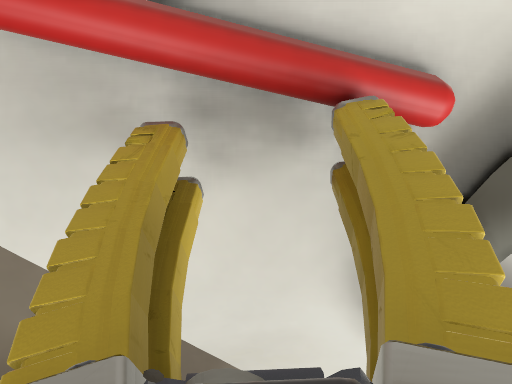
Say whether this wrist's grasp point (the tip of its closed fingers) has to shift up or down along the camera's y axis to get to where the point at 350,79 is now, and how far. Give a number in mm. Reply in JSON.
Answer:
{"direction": "up", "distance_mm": 33}

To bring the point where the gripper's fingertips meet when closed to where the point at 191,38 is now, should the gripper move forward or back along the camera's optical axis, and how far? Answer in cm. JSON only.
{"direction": "back", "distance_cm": 2.0}

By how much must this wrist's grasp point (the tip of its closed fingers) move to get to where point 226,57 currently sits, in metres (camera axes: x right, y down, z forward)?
(-0.014, -0.039, -0.017)

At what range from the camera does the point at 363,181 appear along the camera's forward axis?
9.7 cm

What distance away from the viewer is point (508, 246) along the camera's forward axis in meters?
0.17

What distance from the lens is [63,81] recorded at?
163 millimetres

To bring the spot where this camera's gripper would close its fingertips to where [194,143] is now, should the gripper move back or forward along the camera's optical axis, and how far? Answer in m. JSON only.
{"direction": "forward", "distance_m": 0.040}

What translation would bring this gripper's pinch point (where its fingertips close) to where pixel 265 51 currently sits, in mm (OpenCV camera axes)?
(1, -42, -16)

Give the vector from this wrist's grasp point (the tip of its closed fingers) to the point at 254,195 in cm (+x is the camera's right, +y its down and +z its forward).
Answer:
(-0.4, 1.7, 6.5)

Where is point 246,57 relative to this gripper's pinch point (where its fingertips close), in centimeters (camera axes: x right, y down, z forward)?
(-0.6, -3.9, -1.6)

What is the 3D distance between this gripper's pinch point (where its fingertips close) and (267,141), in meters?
0.04

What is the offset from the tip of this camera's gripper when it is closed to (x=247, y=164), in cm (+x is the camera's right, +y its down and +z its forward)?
(-0.8, -0.2, 5.0)

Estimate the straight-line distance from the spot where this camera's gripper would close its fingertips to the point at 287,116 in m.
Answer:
0.04

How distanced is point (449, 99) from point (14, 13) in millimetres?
178

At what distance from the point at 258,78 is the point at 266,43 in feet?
0.04

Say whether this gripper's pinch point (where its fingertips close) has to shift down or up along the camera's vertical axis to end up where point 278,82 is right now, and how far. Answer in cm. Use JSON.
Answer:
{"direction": "up", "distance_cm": 3.2}

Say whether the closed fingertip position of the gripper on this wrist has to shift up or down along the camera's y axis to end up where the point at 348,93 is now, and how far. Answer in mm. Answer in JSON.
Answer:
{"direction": "up", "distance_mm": 28}

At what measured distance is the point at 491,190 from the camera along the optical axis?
18.9 cm

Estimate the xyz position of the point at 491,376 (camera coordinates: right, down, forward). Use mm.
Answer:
(36, 28, 50)
